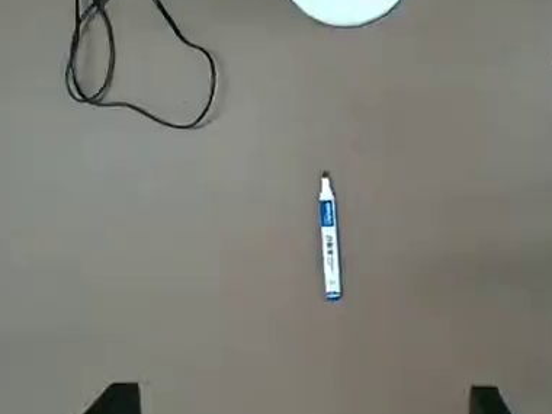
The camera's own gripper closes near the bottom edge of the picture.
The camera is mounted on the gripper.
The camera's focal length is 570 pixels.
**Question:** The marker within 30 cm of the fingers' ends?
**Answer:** no

